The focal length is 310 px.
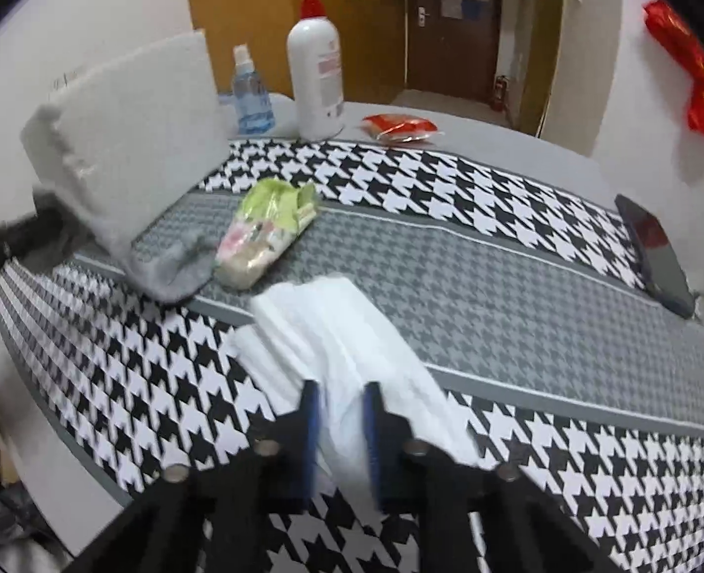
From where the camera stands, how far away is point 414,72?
2.91 m

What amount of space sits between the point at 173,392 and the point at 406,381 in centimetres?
12.3

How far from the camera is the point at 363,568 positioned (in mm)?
83

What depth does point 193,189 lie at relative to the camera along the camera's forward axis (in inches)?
10.63

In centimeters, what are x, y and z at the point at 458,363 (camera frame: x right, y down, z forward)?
(5.4, 3.8, 14.4)

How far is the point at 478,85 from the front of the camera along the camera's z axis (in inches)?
108.56

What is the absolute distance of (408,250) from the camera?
0.644 ft

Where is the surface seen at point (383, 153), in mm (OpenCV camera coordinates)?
(33, -136, 288)

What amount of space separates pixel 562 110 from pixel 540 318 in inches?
67.02

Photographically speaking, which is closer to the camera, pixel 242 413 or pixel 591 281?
pixel 242 413

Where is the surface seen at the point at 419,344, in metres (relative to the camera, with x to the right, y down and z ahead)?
(0.035, 0.029, 0.152)

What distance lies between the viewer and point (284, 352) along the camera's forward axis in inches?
5.44

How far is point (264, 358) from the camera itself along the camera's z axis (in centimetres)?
14.4

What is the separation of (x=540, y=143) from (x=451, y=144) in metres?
0.16

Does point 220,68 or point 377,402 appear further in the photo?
point 220,68

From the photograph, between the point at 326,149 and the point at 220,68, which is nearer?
the point at 326,149

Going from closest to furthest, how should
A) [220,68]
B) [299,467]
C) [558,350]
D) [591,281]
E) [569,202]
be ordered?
[299,467], [558,350], [591,281], [569,202], [220,68]

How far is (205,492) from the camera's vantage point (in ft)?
0.19

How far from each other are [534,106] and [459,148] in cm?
252.4

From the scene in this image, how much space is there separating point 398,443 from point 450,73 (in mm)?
3877

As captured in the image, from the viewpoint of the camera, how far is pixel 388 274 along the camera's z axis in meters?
0.18

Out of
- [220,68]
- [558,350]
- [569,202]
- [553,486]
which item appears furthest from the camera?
[220,68]

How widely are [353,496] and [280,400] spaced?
56 mm
